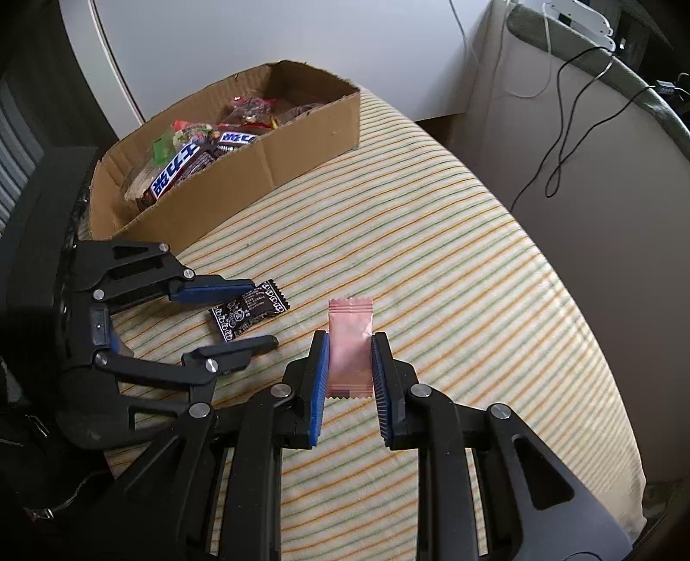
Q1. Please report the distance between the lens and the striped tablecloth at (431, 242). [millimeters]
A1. 191 millimeters

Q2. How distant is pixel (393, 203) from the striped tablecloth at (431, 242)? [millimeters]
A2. 46 millimeters

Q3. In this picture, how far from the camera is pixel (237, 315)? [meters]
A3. 0.163 meters

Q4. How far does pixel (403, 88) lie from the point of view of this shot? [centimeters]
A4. 39.6 centimeters

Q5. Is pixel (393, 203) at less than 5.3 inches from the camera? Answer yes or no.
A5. no

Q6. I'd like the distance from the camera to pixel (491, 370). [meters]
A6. 0.147 meters

